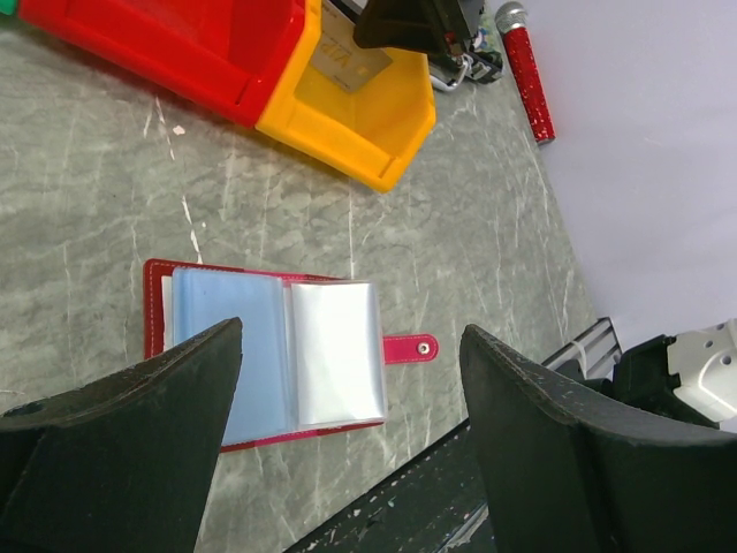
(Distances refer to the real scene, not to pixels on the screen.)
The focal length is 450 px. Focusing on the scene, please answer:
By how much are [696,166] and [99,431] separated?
74.3 centimetres

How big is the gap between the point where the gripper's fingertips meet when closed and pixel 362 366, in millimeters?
148

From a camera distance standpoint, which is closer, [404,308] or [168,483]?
[168,483]

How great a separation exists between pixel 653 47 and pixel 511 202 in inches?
12.01

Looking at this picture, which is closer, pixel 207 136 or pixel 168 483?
pixel 168 483

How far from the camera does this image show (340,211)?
354 millimetres

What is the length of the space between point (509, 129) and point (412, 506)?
1.714 ft

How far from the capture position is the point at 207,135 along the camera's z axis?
288 mm

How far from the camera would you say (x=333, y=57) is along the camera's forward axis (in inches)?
14.61

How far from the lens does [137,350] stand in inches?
8.89

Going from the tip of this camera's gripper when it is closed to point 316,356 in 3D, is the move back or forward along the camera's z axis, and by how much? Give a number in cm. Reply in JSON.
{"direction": "forward", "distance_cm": 13.4}

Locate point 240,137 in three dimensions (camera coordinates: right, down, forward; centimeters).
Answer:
(-8.6, -9.6, 30.5)

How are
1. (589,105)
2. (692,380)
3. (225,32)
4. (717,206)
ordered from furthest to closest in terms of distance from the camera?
(589,105)
(717,206)
(692,380)
(225,32)

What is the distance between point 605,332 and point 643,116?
31.9 cm

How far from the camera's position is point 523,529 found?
89 millimetres

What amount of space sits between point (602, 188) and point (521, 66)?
23.2 centimetres

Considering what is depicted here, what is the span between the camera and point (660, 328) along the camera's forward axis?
2.190 ft

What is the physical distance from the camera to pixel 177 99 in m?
0.28

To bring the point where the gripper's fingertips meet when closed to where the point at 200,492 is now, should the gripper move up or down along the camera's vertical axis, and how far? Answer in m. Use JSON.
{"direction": "down", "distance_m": 0.037}

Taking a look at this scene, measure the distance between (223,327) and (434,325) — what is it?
0.937 ft

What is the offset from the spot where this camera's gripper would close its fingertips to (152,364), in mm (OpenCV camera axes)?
(-43, 2, -47)

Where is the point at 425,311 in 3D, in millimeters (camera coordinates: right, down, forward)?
(51, 28, 396)

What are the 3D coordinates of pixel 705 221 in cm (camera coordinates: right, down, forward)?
(46.0, -7.9, 60.6)

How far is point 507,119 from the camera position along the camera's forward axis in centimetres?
64.5

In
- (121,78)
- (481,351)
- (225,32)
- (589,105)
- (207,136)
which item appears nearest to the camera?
(481,351)

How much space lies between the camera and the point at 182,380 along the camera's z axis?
0.10 metres

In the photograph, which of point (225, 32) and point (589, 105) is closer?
point (225, 32)
